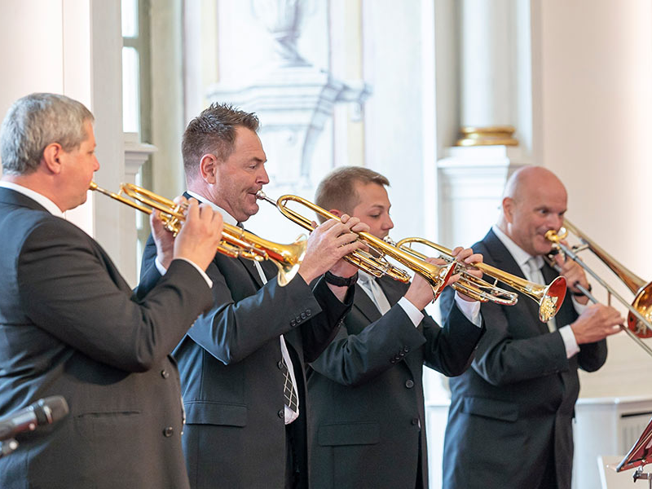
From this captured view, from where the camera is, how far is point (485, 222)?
12.2 metres

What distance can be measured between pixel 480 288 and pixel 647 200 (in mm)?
7059

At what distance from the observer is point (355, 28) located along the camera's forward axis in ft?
42.3

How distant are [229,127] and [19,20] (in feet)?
5.52

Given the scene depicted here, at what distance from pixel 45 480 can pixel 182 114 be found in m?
7.52

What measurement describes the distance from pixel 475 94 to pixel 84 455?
25.4 ft

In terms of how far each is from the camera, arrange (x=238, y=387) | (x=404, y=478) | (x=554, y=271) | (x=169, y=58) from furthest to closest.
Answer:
(x=169, y=58)
(x=554, y=271)
(x=404, y=478)
(x=238, y=387)

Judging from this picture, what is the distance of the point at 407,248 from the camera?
7964mm

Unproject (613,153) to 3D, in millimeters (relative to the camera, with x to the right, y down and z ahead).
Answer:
(1946, -616, 14358)

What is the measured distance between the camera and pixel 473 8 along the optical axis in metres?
12.6

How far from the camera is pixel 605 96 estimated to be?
46.8ft

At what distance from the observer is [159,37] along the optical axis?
40.6 ft

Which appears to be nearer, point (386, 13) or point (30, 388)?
point (30, 388)

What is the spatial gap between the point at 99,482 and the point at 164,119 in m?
7.39

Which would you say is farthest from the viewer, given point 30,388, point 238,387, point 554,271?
point 554,271

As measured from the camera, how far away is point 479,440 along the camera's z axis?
28.5 feet

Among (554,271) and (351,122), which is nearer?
(554,271)

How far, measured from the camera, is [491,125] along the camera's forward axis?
12.4m

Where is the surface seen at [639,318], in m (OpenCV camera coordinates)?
(1.43, 0.34, 9.67)

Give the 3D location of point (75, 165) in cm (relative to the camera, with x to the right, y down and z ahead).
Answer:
(-62, -19, 524)

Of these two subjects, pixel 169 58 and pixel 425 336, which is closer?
pixel 425 336

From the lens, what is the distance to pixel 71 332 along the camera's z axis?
4968mm

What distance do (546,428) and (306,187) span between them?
4201mm
